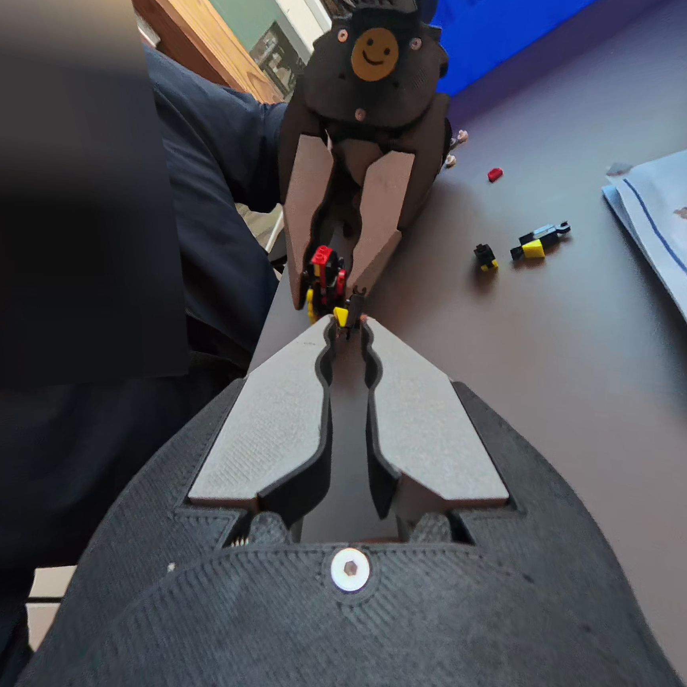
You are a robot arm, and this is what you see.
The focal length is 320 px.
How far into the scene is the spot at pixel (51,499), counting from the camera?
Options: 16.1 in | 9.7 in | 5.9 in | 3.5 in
9.7 in
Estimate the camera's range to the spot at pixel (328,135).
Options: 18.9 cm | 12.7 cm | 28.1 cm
18.9 cm
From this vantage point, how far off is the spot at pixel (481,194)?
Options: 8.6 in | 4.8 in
8.6 in
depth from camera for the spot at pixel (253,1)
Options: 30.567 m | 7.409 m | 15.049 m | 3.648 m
3.648 m
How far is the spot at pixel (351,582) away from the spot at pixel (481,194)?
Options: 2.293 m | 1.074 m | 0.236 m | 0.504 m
0.236 m
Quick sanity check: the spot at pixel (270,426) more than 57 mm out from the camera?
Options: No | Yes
Yes
